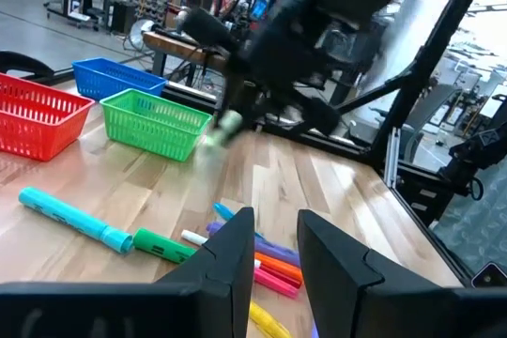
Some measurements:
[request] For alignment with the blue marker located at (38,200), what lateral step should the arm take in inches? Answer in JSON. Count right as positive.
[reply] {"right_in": -9}
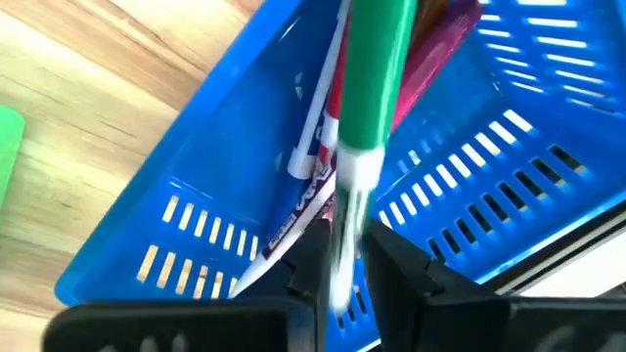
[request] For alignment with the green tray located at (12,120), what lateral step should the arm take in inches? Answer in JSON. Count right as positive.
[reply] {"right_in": -5}
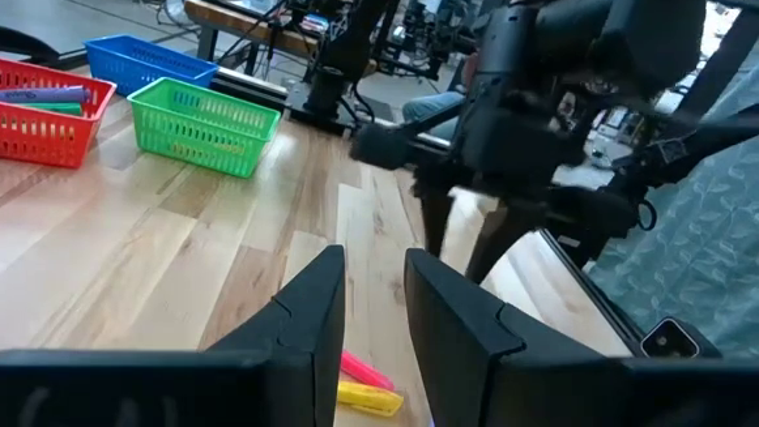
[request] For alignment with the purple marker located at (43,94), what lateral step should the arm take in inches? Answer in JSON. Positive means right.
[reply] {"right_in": -12}
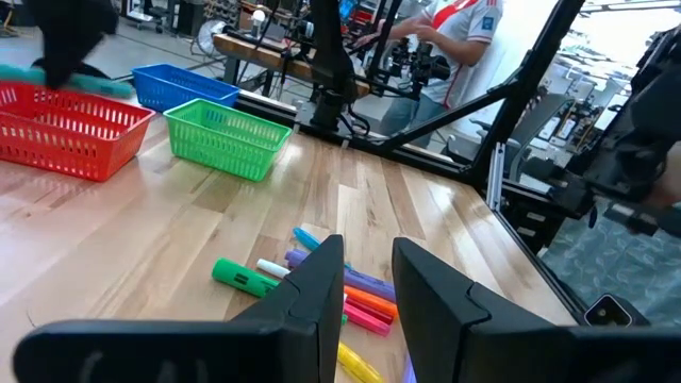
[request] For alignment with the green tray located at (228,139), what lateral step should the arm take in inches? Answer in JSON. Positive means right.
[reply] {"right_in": -6}
